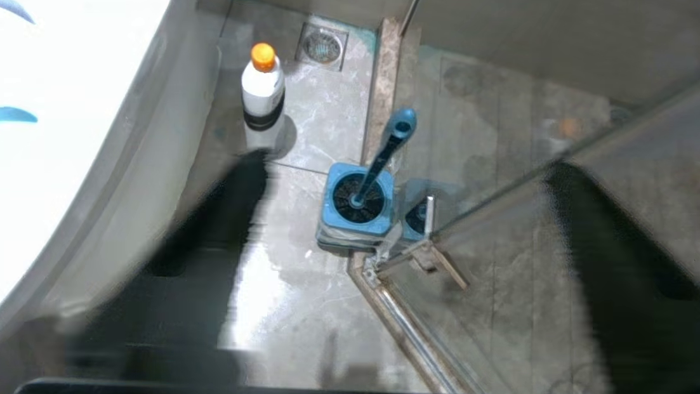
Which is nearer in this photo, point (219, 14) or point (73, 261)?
point (73, 261)

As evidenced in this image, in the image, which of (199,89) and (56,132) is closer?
(56,132)

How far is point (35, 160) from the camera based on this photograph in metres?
0.328

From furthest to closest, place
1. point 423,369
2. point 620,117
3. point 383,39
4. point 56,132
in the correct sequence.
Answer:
point 383,39, point 423,369, point 56,132, point 620,117

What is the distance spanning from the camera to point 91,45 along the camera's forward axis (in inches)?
14.08

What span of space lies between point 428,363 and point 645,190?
0.535m

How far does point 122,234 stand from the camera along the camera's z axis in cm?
53.3

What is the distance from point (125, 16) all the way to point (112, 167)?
136 mm

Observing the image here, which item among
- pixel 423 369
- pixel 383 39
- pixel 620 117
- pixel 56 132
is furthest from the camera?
pixel 383 39

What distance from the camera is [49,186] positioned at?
0.326 m

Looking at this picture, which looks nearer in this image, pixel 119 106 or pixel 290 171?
pixel 119 106

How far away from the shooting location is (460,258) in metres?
0.418

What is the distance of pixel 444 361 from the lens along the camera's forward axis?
672mm

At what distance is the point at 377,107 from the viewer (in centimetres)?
80.8

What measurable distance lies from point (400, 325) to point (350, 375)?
0.384 feet

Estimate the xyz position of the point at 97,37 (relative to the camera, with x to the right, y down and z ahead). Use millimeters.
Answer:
(-219, -139, 360)

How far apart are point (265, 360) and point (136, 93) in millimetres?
476

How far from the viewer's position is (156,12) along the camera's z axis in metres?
0.380

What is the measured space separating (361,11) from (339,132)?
0.261 m

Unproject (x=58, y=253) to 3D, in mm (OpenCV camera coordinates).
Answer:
(-233, 45, 339)

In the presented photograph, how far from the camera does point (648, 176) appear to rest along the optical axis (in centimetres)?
21.4

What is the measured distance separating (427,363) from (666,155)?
561 millimetres

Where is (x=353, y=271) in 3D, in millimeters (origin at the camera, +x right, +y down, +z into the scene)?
(8, 129, 718)
